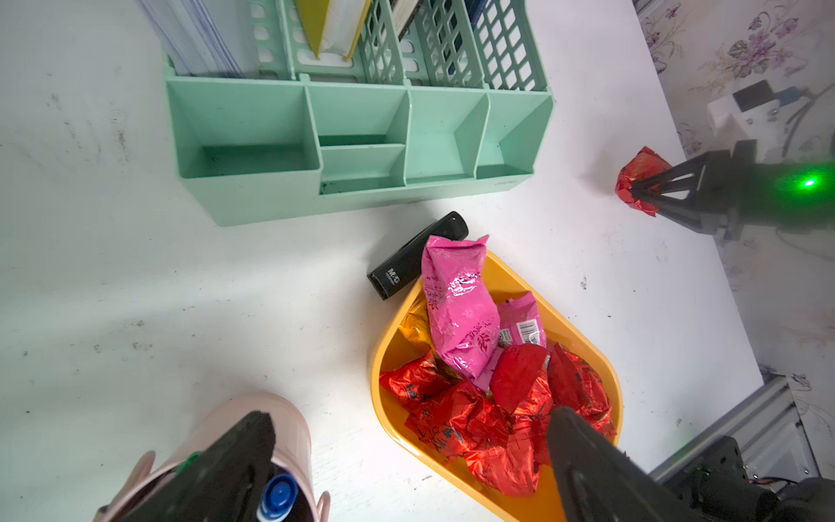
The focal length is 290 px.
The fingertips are 7.5 inches off the table.
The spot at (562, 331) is 2.5 inches above the table.
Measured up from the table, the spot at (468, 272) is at 4.1 inches.
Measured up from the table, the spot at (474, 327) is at 3.4 inches.
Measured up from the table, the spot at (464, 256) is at 4.1 inches.
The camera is 11.3 inches above the table.
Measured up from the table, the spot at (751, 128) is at 6.1 inches.
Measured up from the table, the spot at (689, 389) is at 0.0 inches.
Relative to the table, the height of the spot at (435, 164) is 1.0 inches.
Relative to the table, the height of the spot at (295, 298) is 0.0 inches.
